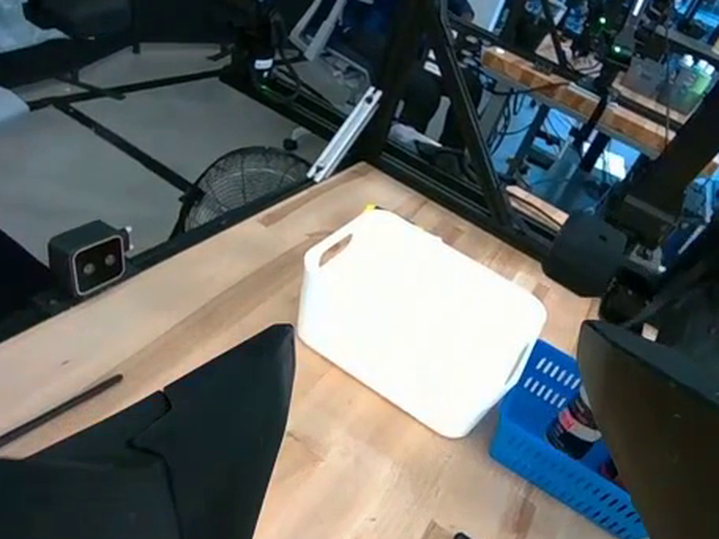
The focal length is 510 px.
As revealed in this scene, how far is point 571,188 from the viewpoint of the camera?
266.8 cm

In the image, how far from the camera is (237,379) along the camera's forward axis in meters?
0.08

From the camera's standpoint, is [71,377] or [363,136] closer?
[71,377]

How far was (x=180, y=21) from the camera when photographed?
304.1cm

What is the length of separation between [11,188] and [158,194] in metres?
0.45

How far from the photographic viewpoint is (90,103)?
2.33 m

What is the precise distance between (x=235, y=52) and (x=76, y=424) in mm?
632

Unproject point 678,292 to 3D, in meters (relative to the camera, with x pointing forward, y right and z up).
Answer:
(0.269, 0.177, -0.013)

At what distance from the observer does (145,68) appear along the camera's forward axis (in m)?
2.77

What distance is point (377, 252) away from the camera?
1.696 ft

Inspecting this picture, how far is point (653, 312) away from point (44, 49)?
8.636 ft

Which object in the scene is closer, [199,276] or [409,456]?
[409,456]

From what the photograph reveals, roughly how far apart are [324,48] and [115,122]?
958mm

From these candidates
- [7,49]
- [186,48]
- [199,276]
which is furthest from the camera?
[186,48]

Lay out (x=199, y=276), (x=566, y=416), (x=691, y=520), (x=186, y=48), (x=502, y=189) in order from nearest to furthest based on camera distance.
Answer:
(x=691, y=520) < (x=566, y=416) < (x=199, y=276) < (x=502, y=189) < (x=186, y=48)

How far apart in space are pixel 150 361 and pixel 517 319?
0.31m

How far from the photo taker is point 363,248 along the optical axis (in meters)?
0.52

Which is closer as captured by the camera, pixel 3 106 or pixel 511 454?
pixel 511 454

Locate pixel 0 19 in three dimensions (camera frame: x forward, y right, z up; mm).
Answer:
(1997, -1329, 931)

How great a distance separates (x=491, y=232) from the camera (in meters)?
0.69

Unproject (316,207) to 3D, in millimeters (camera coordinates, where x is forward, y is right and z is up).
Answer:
(632, -51, 76)

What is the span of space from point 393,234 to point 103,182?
1.75 metres

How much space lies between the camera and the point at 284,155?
128.2cm
